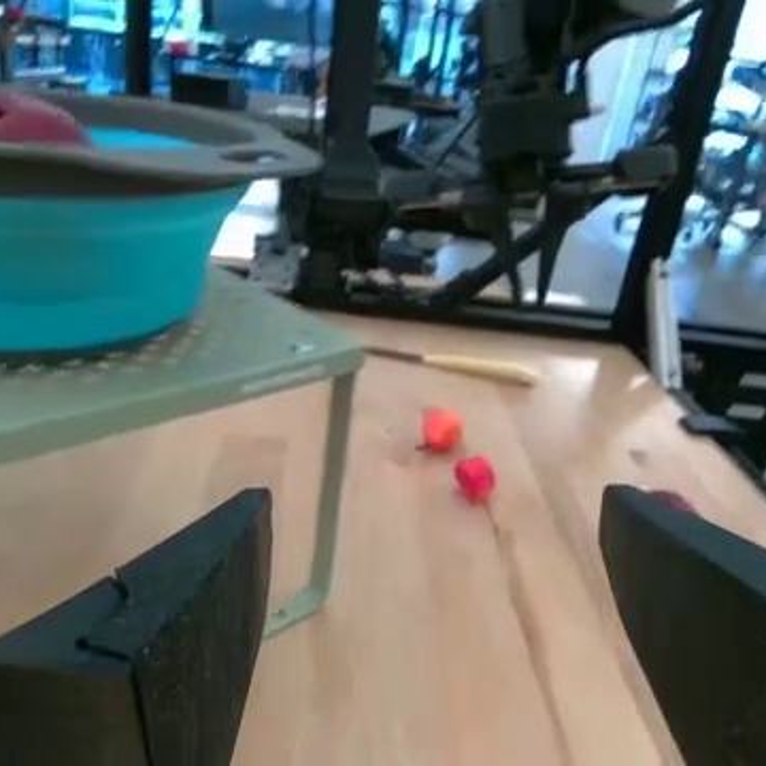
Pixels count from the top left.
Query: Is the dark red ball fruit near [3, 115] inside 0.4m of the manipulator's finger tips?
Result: yes
